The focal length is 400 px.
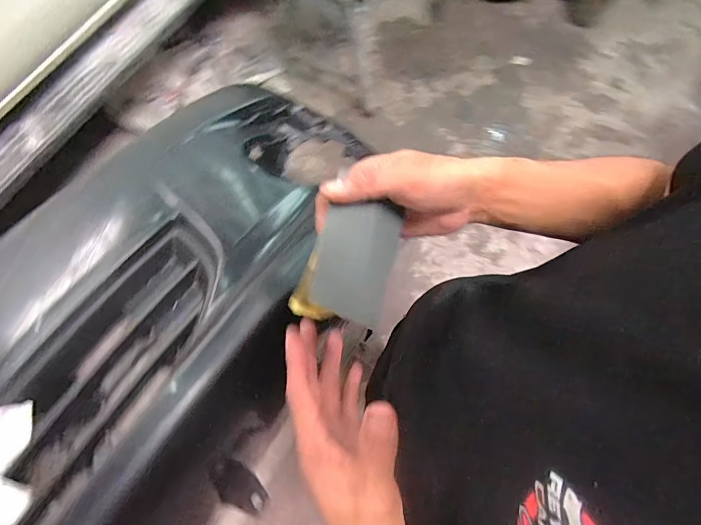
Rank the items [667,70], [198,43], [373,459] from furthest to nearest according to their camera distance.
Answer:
[198,43] > [667,70] > [373,459]

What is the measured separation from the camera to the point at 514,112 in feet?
5.206

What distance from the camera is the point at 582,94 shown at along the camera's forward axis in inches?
59.75

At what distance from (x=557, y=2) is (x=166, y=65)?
1.523 meters

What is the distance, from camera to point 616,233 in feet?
1.248

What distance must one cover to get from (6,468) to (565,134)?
67.46 inches

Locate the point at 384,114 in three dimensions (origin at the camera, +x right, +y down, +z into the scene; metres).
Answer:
(0.140, -0.615, 1.661)

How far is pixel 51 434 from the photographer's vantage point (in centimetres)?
40.0

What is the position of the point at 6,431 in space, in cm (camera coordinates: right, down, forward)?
(-32.4, 15.9, 37.7)

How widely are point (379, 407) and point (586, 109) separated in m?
1.676

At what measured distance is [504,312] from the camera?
0.442 m

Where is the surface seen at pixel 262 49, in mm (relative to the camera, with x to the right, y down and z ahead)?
(-371, -892, 1677)

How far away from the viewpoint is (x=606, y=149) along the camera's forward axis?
147.3cm

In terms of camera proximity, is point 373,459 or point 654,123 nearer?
point 373,459

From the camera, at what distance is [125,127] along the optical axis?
1.494 meters

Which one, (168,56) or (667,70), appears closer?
(667,70)

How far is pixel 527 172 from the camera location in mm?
348

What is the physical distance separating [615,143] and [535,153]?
27.0 cm

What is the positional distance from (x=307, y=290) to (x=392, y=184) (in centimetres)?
10.2

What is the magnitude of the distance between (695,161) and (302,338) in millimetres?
355

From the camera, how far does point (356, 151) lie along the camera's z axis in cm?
67.8

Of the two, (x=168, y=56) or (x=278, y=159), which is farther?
(x=168, y=56)

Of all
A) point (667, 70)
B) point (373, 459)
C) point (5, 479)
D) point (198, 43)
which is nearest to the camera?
point (373, 459)
